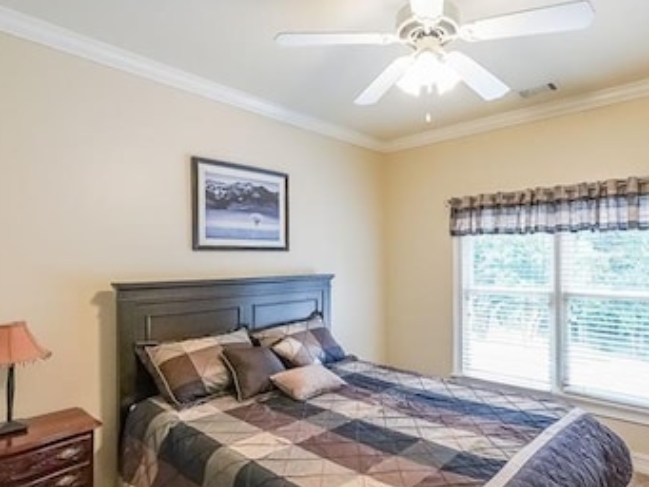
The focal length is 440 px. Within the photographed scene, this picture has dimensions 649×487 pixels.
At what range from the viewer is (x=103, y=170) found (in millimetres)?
2726

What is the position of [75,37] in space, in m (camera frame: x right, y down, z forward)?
(-1.28, -1.08, 2.62)

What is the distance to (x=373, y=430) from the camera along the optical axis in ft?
6.51

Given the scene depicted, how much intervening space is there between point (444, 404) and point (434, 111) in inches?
91.1

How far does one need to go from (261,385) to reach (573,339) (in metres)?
2.27

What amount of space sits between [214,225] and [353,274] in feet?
4.67

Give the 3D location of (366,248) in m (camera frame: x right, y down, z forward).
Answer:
(0.44, 0.06, 4.22)

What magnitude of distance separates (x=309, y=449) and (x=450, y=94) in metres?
2.56

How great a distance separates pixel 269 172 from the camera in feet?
11.4

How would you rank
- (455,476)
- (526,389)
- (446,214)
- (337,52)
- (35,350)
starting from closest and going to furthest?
(455,476)
(35,350)
(337,52)
(526,389)
(446,214)

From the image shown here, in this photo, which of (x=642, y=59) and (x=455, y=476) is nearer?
(x=455, y=476)

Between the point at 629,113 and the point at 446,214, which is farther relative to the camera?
the point at 446,214

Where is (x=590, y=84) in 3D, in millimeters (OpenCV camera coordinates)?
(1824, -1071, 2844)

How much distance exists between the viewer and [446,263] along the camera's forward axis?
12.7 ft

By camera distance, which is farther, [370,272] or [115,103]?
[370,272]

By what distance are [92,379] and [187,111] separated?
5.63ft

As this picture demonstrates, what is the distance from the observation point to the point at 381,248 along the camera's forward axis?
4378 millimetres

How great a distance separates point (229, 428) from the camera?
2.11 metres

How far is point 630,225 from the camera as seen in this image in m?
2.73

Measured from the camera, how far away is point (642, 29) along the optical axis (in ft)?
7.13

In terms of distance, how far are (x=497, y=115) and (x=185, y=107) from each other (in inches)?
91.9

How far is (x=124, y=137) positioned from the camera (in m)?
2.81

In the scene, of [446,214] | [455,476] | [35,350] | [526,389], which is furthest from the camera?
[446,214]
